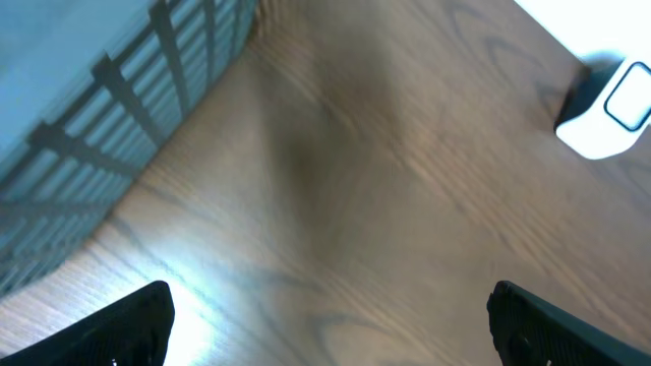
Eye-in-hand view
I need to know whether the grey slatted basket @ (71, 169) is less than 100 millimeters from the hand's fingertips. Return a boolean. False
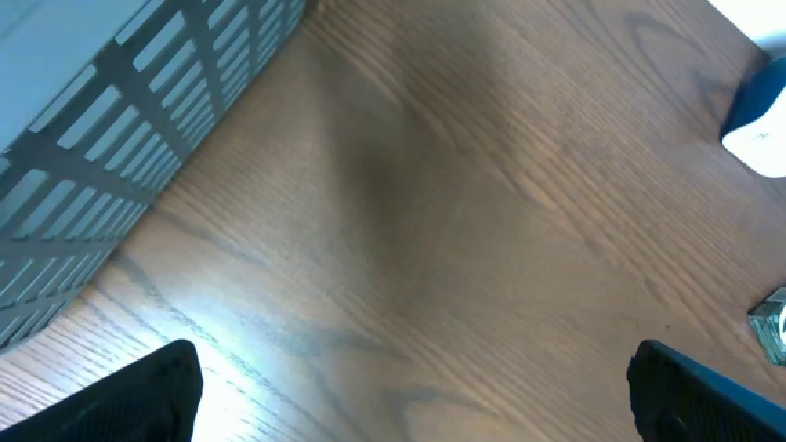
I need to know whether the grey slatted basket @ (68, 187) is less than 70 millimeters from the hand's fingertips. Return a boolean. False
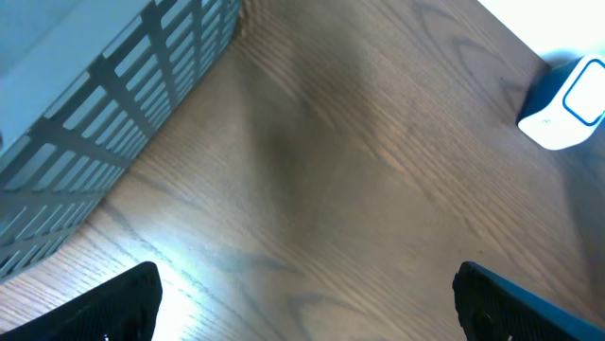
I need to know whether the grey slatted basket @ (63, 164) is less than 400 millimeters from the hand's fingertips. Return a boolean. True
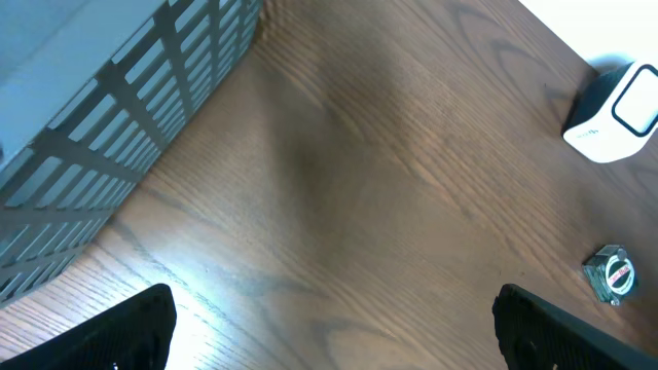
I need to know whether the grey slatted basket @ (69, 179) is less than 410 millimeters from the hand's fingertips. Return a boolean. True
